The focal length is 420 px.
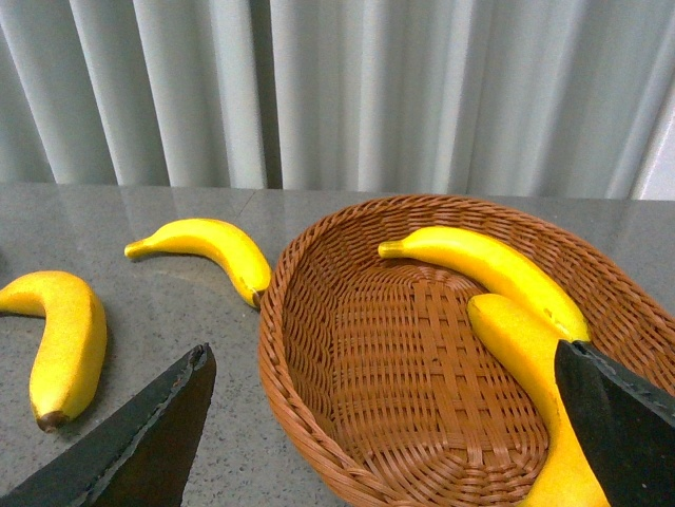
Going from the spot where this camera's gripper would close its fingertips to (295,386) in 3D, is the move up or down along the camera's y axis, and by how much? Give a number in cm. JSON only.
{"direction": "down", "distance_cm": 4.7}

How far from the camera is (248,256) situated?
1.260 ft

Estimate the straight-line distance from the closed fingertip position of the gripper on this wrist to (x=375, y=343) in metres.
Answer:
0.225

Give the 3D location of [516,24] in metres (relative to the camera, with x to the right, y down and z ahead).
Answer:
(0.232, -0.305, 0.543)

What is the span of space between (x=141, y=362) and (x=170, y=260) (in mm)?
154

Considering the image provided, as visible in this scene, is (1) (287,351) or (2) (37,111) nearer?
(1) (287,351)

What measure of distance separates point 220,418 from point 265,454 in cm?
4.2

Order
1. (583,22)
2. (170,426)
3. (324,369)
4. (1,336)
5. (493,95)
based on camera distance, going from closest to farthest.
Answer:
(170,426), (324,369), (1,336), (583,22), (493,95)

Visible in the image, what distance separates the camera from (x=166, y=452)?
7.8 cm

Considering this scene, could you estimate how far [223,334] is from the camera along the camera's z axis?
0.344m

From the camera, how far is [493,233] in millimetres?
407

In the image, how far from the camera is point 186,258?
0.450 m

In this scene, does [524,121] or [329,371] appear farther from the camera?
[524,121]

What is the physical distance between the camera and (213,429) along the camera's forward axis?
0.875 ft

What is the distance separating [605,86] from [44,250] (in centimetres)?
73.5

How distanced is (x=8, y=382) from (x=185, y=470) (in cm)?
29.9

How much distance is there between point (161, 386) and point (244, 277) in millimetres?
289

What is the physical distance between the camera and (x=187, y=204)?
0.581m

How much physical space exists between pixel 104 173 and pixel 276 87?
327 mm

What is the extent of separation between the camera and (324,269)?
369 millimetres

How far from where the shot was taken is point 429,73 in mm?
576

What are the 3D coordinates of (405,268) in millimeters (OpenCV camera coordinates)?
(65, 10, 410)

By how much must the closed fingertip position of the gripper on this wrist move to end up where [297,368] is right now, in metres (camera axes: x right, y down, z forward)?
(-0.033, 0.045, 0.159)

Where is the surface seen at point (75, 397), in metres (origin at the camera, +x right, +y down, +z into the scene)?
(-0.164, 0.086, 0.259)

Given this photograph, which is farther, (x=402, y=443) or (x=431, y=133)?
(x=431, y=133)

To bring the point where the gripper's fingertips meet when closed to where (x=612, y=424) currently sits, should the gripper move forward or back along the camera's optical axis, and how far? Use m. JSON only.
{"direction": "back", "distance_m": 0.018}

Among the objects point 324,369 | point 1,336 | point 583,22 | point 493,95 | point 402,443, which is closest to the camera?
point 402,443
